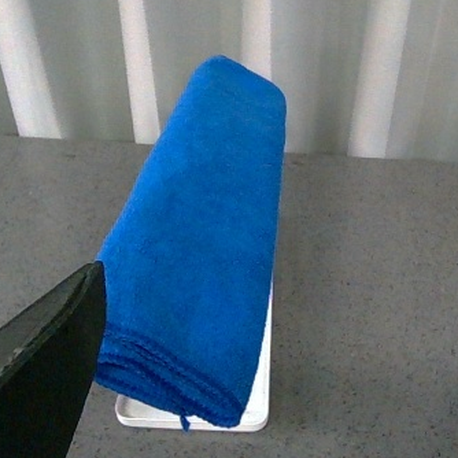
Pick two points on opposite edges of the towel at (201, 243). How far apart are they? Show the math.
Real span ≈ 10.1 cm
Opposite edges: (105, 238), (274, 248)
Span in pixels = √((274 − 105)² + (248 − 238)²) = 169 px
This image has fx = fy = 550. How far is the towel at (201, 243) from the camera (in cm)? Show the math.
Depth = focal length × real span / span in pixels = 550 × 10.1 / 169 = 32.9 cm
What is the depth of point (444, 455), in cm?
35.2
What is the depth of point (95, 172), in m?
0.64
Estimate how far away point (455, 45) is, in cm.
62.1
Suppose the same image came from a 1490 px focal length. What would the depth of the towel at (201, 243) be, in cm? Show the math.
Depth = focal length × real span / span in pixels = 1490 × 10.1 / 169 = 89.0 cm
